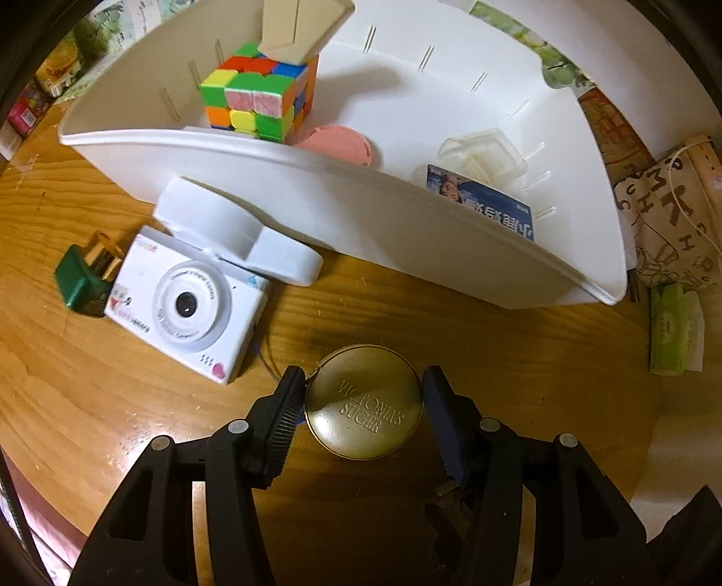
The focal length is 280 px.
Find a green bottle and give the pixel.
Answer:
(84, 282)

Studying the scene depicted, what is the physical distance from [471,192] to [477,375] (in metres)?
0.114

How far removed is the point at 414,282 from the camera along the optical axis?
0.165 m

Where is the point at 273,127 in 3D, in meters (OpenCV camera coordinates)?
(-0.051, -0.102, 0.133)

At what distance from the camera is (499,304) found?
6.52 inches

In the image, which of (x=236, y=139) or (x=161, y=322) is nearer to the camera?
(x=236, y=139)

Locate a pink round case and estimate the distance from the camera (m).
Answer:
[339,144], 0.148 m

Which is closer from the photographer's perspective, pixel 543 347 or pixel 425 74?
pixel 543 347

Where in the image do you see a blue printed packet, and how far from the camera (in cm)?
[488, 208], 14.3 cm

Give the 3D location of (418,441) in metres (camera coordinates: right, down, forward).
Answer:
(0.034, 0.084, 0.149)

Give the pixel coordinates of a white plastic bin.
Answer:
(406, 235)

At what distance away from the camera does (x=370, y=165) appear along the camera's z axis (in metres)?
0.171

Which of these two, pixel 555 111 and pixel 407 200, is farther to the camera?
pixel 555 111

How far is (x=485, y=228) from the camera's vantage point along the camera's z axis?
0.267ft

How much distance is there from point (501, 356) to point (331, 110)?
0.218 meters

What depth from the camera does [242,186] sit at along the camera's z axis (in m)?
0.095

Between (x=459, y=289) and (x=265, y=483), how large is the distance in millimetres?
142

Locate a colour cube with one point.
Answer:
(257, 97)

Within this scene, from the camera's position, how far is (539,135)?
7.07 inches

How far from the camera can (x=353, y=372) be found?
110 millimetres

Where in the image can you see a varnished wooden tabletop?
(90, 397)

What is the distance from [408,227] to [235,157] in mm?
67

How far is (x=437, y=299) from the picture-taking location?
166 mm
